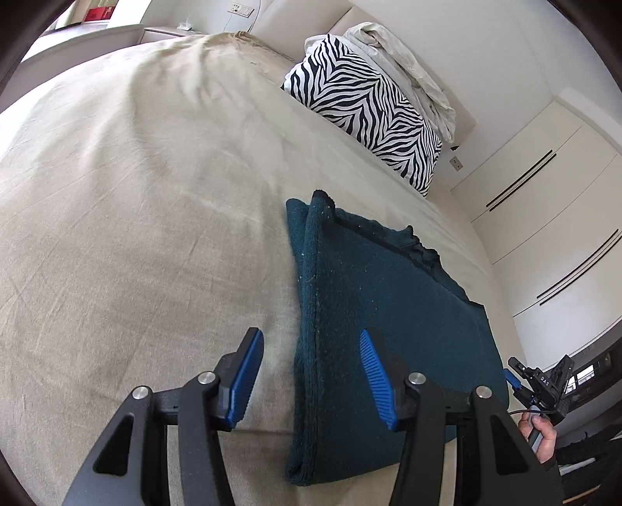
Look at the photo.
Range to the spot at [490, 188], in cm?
165.3 cm.
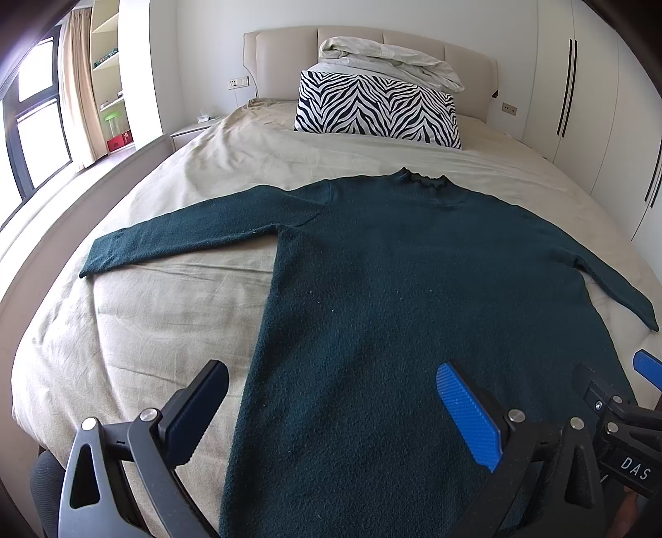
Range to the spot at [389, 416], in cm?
16.8 cm.
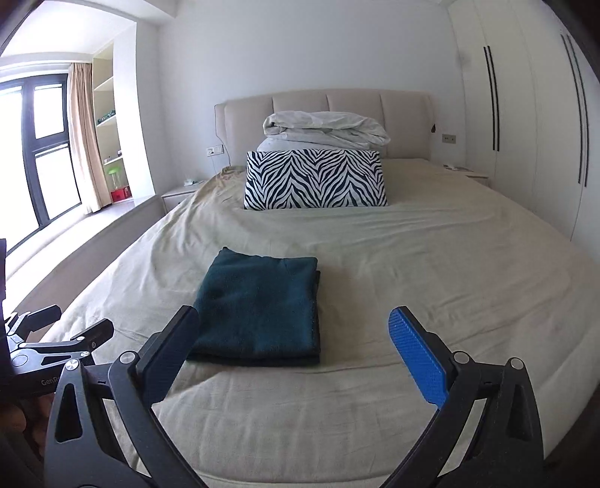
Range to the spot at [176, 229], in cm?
83.3 cm.
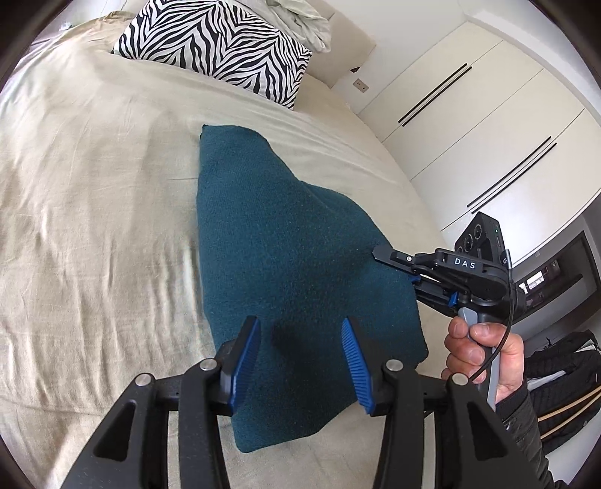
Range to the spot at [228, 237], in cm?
15.8 cm.
